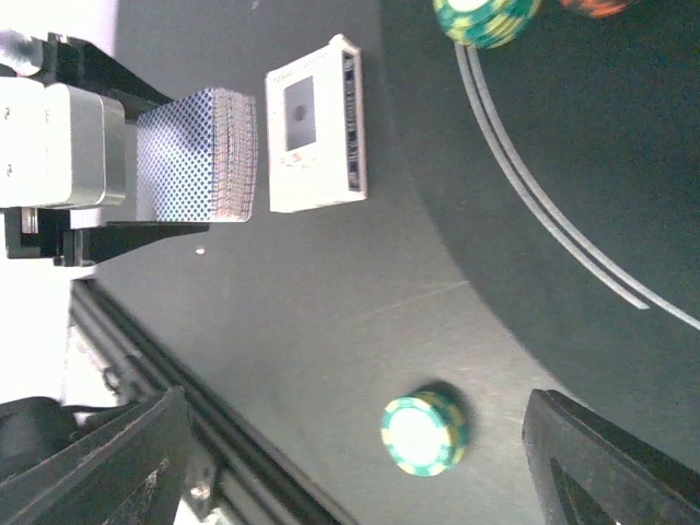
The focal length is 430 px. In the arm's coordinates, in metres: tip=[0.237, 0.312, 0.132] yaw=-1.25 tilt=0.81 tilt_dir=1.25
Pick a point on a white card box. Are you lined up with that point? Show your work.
White card box: pixel (317, 137)
Where the gripper would land if lowered vertically: (535, 336)
Gap right in the image ≈ -0.116 m
Gap up in the image ≈ 0.106 m
Image right, in the arm's axes = (cos(yaw), sin(yaw)) = (cos(-1.25), sin(-1.25)) = (0.315, -0.949)
Image up, in the arm's axes = (-sin(yaw), cos(yaw)) = (0.949, 0.315)
Move = gap right * image right + gap up * image up = -0.116 * (0.315, -0.949) + 0.106 * (0.949, 0.315) = (0.064, 0.143) m
New position = tip + move = (0.237, 0.312) + (0.064, 0.143) = (0.301, 0.455) m
Distance to move = sqrt(0.064^2 + 0.143^2) = 0.157 m
Lined up (within 0.02 m)? 0.157 >= 0.02, so no
